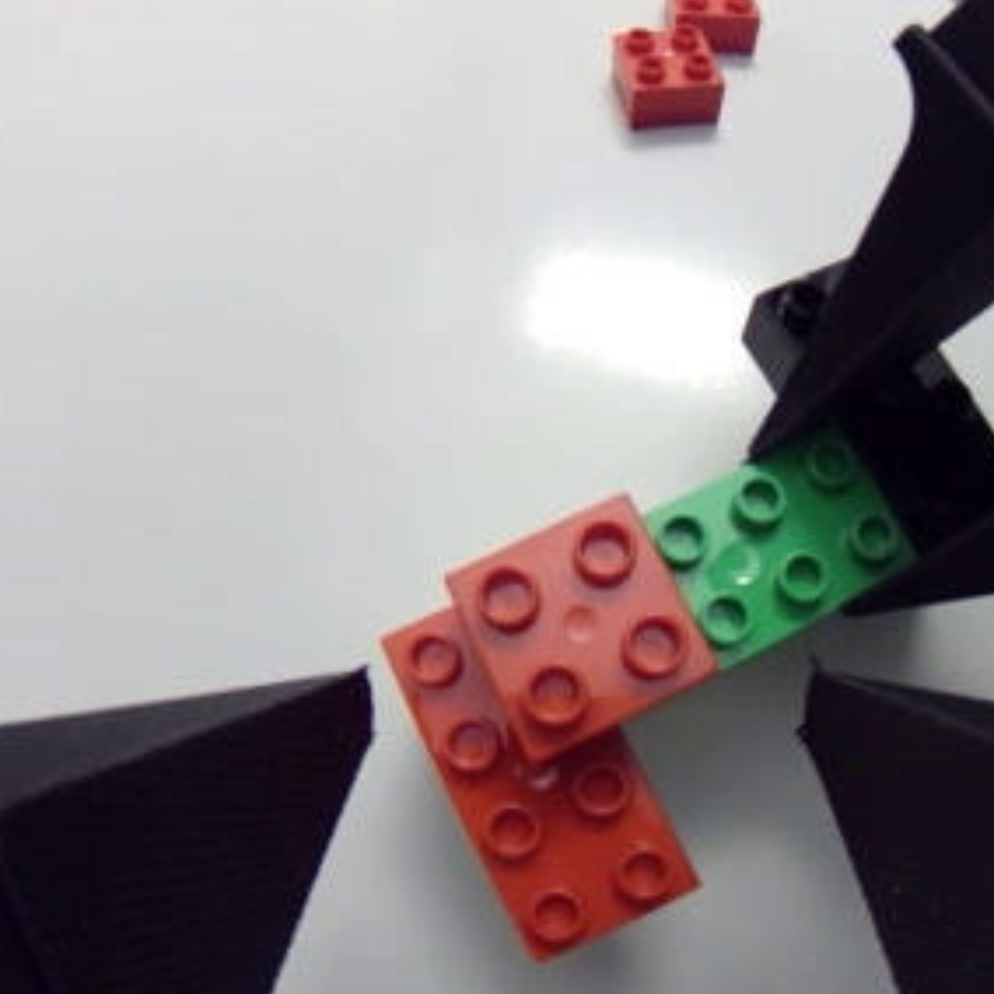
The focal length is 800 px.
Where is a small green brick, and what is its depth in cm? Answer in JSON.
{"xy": [778, 540], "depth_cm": 14.0}
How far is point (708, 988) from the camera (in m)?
0.161
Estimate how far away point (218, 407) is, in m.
0.212
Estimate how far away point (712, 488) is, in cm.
14.1
